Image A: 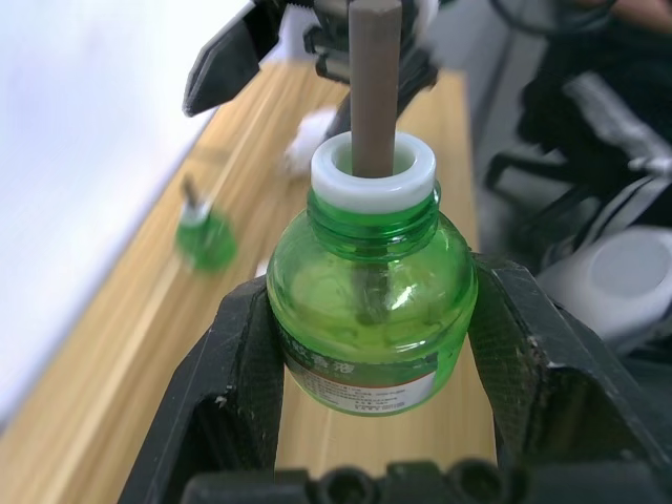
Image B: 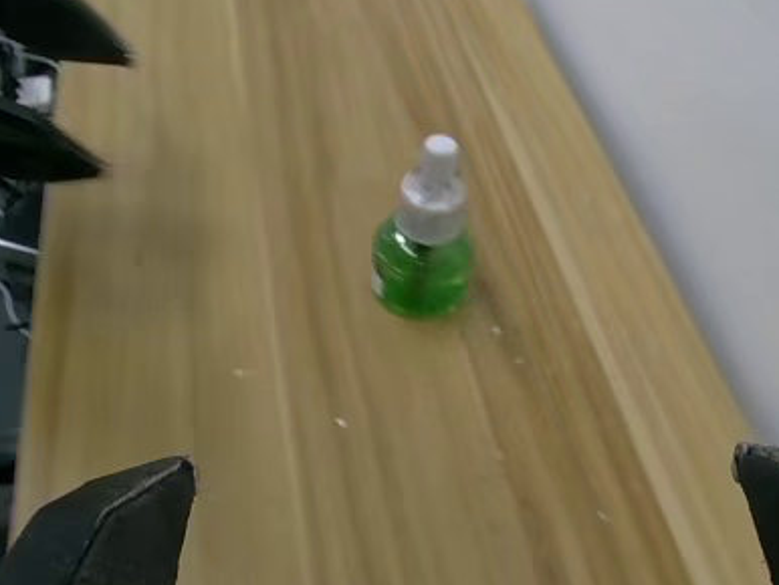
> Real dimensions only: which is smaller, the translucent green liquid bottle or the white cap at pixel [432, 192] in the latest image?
white cap
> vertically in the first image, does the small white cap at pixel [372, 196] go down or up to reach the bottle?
down
